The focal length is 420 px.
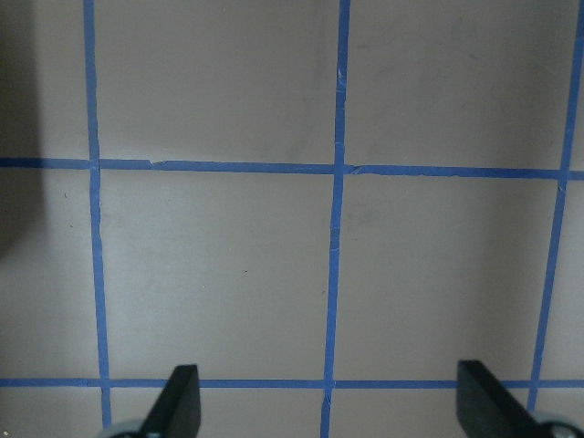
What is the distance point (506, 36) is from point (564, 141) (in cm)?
12.5

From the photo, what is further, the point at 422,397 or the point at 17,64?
the point at 422,397

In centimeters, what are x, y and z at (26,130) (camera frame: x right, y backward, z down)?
(-26.3, -41.4, -8.7)

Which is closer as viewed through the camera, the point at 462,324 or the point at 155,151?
the point at 155,151

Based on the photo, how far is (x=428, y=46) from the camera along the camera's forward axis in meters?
0.42

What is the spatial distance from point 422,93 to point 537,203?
6.73 inches

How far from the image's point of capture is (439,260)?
45.6 centimetres

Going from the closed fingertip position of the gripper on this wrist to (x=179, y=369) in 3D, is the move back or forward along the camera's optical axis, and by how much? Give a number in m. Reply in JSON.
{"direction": "back", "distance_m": 0.019}

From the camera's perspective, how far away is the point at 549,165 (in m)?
0.44

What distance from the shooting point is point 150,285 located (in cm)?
44.8

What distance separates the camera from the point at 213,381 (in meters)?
0.47

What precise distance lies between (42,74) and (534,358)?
600 millimetres

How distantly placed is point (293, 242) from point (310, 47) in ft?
0.64

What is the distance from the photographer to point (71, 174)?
0.42m

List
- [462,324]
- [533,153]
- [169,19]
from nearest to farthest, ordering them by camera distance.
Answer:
[169,19]
[533,153]
[462,324]

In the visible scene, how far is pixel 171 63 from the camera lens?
0.41m

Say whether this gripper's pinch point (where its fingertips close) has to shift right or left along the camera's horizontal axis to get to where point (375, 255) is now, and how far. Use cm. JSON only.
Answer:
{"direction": "right", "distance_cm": 7.5}

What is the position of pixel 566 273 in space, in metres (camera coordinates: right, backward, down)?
(0.299, -0.465, 0.060)

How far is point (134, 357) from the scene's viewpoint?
0.46 m

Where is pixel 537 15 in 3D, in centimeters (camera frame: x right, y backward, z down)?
(24.0, -41.7, -20.1)

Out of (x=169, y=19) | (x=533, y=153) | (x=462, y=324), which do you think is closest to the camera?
(x=169, y=19)

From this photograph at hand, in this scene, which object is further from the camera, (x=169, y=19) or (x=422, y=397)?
(x=422, y=397)

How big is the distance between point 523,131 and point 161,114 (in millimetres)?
367

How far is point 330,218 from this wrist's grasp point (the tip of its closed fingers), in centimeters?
29.1

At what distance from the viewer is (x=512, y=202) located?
1.471ft

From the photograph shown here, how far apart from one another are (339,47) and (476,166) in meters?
0.18

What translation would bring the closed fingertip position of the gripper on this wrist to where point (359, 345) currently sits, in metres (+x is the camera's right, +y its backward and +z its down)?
(0.061, -0.310, 0.082)
